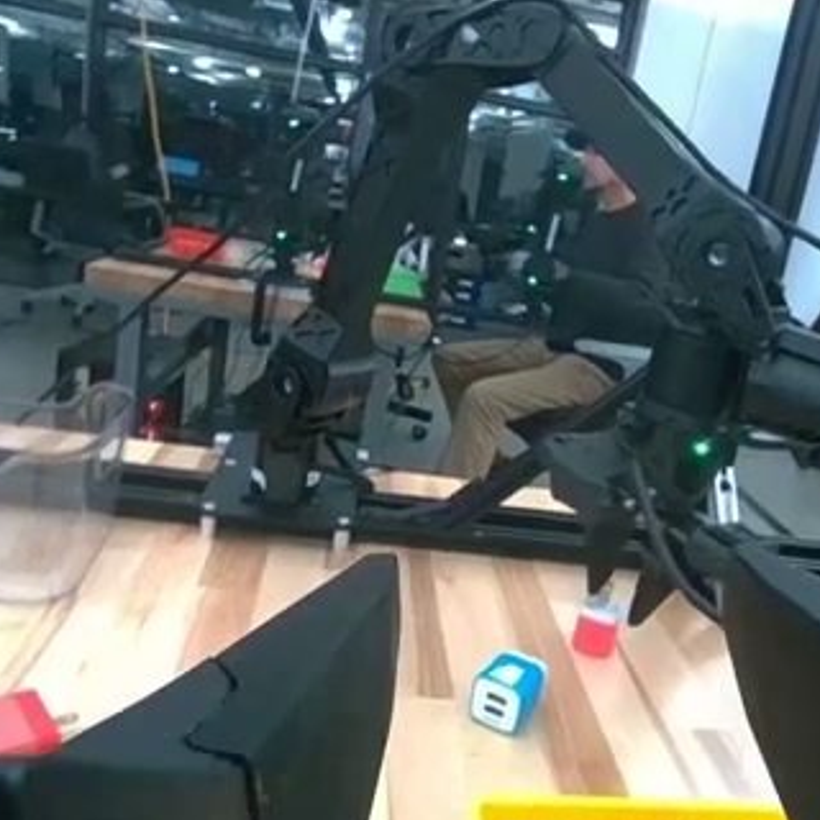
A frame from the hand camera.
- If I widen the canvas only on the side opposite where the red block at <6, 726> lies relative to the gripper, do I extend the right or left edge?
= right
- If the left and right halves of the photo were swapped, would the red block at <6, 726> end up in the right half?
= yes
